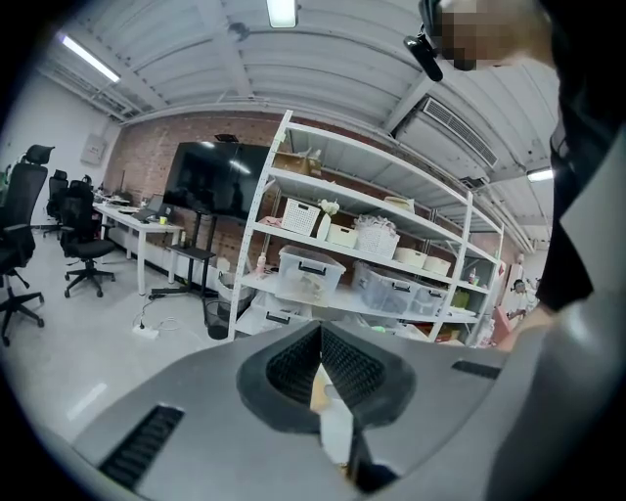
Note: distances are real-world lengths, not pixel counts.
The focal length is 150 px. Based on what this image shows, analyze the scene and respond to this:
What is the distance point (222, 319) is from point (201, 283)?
0.900 meters

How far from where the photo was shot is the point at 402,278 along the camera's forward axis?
53.42 inches

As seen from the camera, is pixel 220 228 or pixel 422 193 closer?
pixel 422 193

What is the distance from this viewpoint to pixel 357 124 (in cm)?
149.2

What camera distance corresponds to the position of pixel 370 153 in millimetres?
1050

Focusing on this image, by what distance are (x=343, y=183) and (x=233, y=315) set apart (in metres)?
1.807

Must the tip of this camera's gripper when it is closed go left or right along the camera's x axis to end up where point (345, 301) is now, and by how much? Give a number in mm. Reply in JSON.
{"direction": "right", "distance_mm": 238}

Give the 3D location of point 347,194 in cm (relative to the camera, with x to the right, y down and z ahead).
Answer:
(23.2, -43.0, 105.3)

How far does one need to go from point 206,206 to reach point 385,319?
2179 mm

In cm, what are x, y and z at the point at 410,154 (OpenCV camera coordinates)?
(128.7, -134.3, 161.6)

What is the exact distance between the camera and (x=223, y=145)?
1.114m

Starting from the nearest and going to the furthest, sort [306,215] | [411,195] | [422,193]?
[306,215] → [422,193] → [411,195]

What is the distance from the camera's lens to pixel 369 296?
3.792 ft

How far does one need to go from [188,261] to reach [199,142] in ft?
4.754

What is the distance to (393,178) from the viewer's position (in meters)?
1.389

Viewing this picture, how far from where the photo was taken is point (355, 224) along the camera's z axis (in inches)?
52.71

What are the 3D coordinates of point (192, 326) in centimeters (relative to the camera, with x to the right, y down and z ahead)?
(-114.0, 68.7, 102.9)

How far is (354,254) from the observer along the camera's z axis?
1.104 metres

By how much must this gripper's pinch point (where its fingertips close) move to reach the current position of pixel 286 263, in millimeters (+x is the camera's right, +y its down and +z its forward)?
(-194, 22, 775)

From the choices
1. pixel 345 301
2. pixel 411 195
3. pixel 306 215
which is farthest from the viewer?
pixel 411 195

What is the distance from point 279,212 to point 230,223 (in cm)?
62.5

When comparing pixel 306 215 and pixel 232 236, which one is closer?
pixel 306 215

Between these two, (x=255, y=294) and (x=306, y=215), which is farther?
(x=255, y=294)

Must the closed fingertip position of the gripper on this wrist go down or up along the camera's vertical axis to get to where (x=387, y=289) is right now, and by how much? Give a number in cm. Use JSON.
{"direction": "down", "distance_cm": 24.2}

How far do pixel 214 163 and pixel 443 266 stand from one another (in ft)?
8.129

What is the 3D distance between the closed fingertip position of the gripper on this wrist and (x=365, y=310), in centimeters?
115.6

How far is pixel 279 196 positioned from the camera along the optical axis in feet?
5.276
